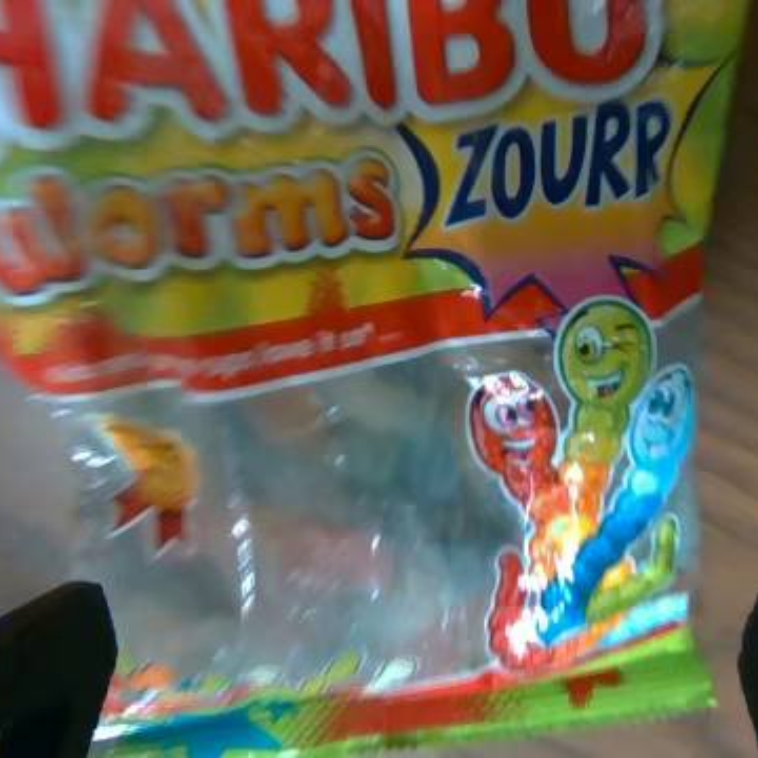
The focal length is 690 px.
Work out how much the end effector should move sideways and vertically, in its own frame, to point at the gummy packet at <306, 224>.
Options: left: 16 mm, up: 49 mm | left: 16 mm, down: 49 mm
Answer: left: 16 mm, up: 49 mm
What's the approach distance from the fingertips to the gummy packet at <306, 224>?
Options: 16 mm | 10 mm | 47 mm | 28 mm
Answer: 28 mm
